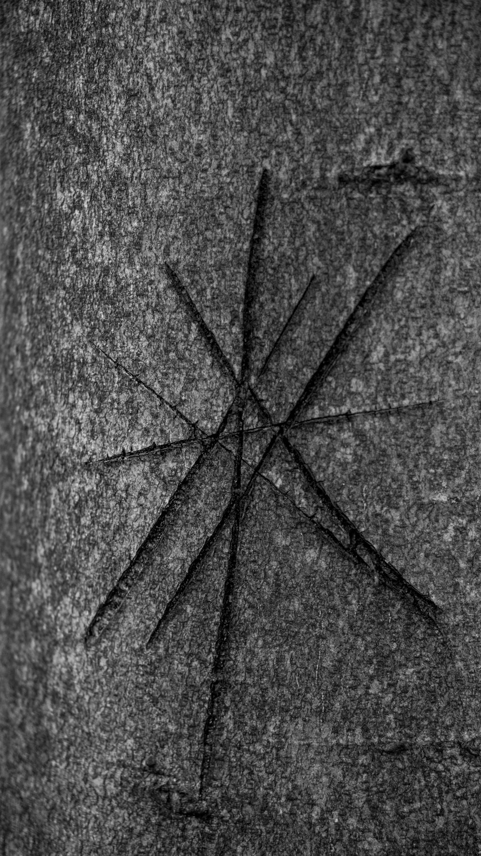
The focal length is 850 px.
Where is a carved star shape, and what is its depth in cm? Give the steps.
Position in the image: (245, 484)
Edges: (178, 812), (265, 170)
Apparent size = √((265 − 178)² + (812 − 170)²) = 648 px
Actual size ≈ 19.9 cm
Depth = focal length × actual size ÷ apparent size = 850 × 19.9 ÷ 648 = 26.1 cm
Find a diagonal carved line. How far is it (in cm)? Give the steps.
Position in the image: (237, 486)
Edges: (198, 794), (263, 174)
Apparent size = √((263 − 198)² + (794 − 174)²) = 623 px
Actual size ≈ 19.1 cm
Depth = focal length × actual size ÷ apparent size = 850 × 19.1 ÷ 623 = 26.1 cm
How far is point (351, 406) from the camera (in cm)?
25.9
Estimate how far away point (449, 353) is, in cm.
25.8
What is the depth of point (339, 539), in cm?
26.0
